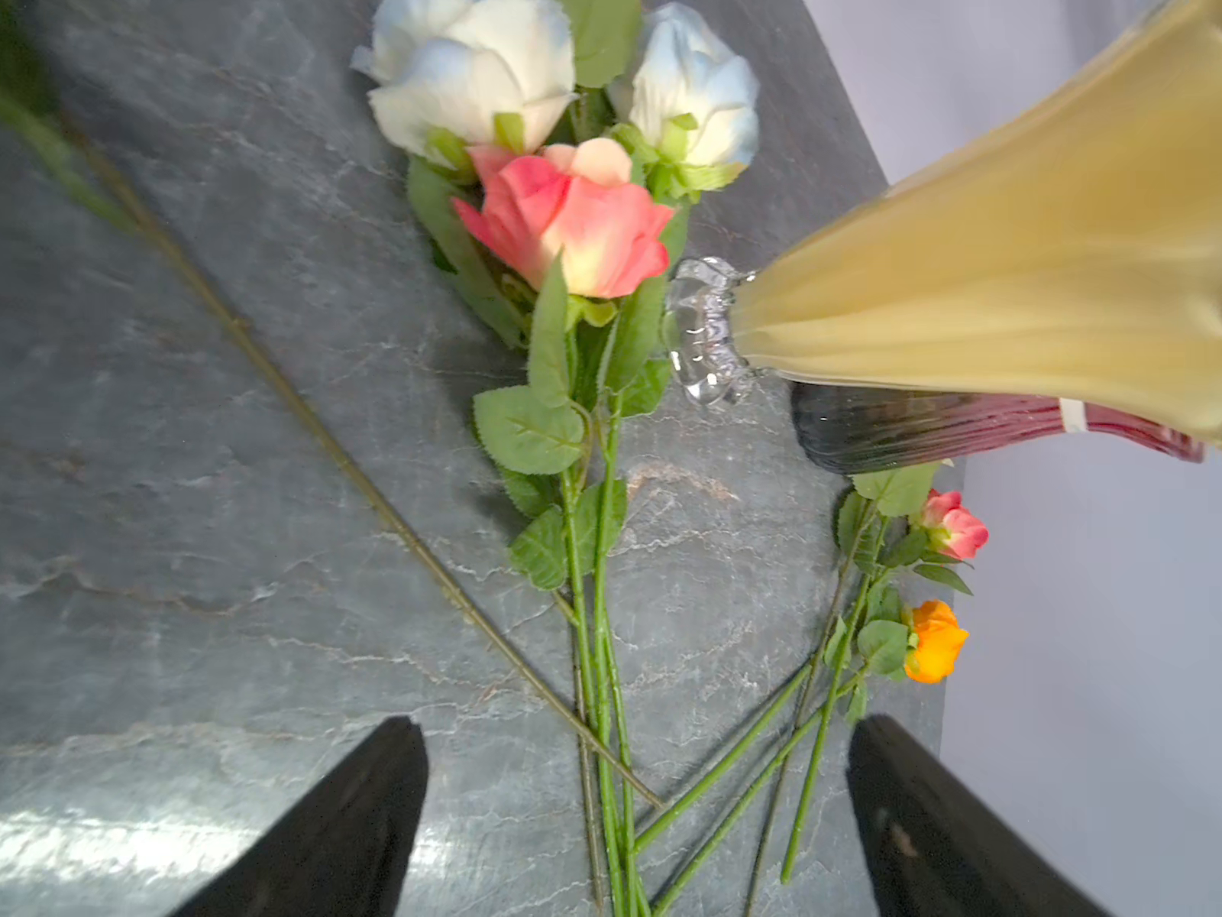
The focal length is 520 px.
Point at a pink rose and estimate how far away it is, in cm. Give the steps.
Position in the image: (564, 199)
Edges: (467, 227), (672, 214)
Apparent span = sqrt((672 - 467)^2 + (227 - 214)^2) = 205 px
Real span: about 8.2 cm
Depth = focal length * real span / apparent span = 520 * 8.2 / 205 = 20.8 cm
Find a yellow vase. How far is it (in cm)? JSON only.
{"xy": [1058, 265], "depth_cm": 16.7}
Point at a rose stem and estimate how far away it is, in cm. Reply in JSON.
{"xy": [111, 176], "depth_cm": 14.6}
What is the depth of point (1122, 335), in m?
0.158
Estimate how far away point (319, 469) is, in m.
0.181
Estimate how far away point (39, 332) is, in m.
0.136
